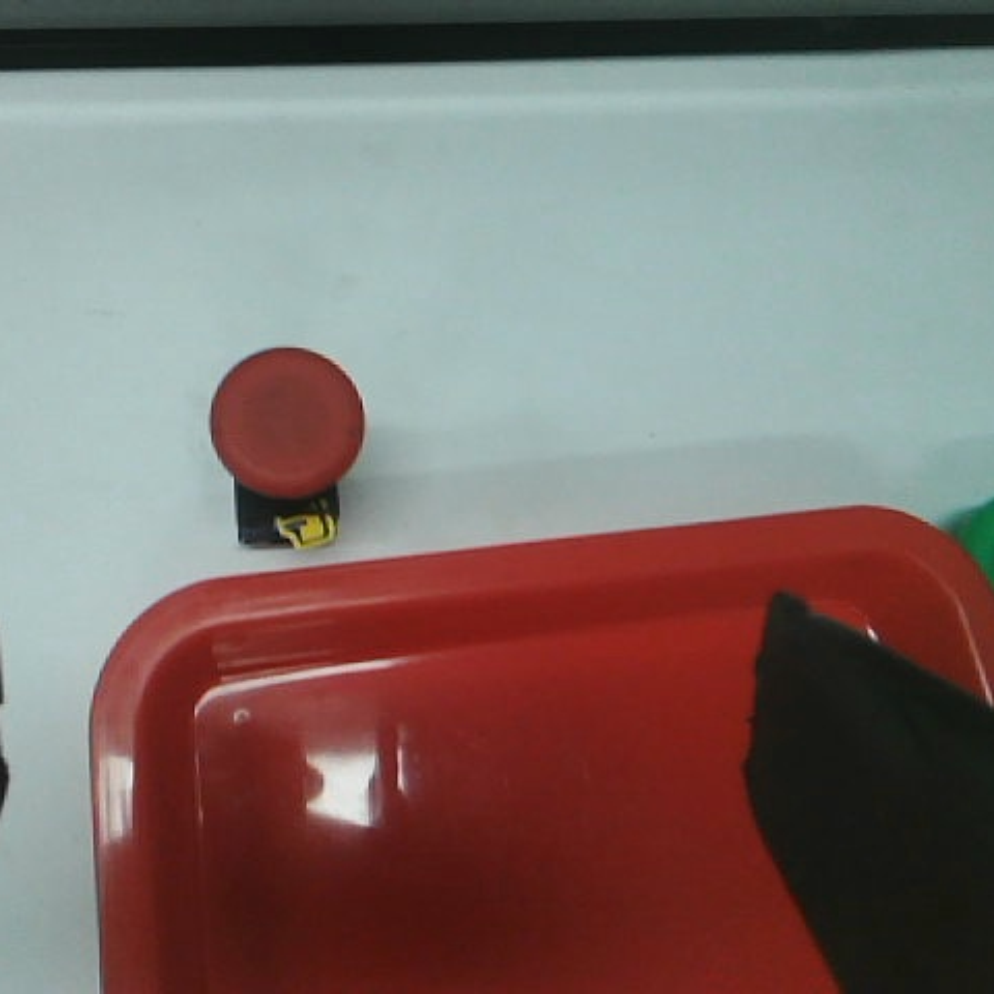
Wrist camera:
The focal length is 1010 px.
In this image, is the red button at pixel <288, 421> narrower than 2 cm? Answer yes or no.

No

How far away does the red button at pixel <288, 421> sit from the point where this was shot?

Roughly 0.253 m from the viewpoint.

